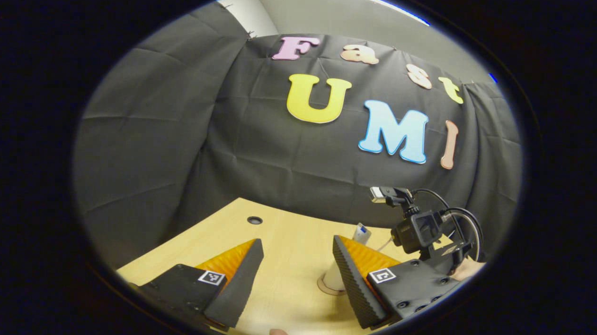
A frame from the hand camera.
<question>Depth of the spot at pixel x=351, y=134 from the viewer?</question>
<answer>About 75.9 centimeters.</answer>
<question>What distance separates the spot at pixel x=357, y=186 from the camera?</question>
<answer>About 73.9 centimeters.</answer>
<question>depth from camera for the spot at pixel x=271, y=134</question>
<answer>About 81.9 centimeters.</answer>
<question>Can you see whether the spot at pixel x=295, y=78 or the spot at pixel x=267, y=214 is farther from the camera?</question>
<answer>The spot at pixel x=295, y=78.</answer>
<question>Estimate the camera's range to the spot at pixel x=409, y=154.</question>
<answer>About 66.1 centimeters.</answer>
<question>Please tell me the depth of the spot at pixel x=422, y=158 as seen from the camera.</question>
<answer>About 63.3 centimeters.</answer>
